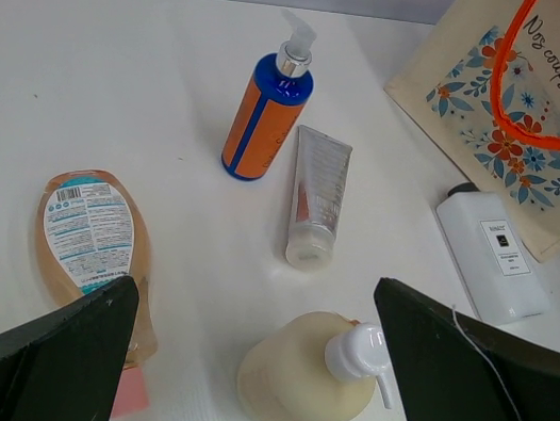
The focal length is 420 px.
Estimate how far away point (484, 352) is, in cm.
8.2
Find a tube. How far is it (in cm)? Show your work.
Pixel: (322, 165)
Edges: (293, 197), (341, 202)
Size in the image = sqrt((341 - 293)^2 + (202 - 197)^2) = 48 px
Physical size ≈ 5.3 cm
Distance = focal length * physical size / size in the image = 420 * 5.3 / 48 = 46.4 cm
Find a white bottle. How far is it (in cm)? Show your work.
Pixel: (494, 264)
Edges: (463, 185), (517, 319)
Size in the image = sqrt((517 - 463)^2 + (319 - 185)^2) = 144 px
Physical size ≈ 17.7 cm
Distance = focal length * physical size / size in the image = 420 * 17.7 / 144 = 51.6 cm
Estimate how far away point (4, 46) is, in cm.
44.2
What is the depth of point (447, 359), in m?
0.095
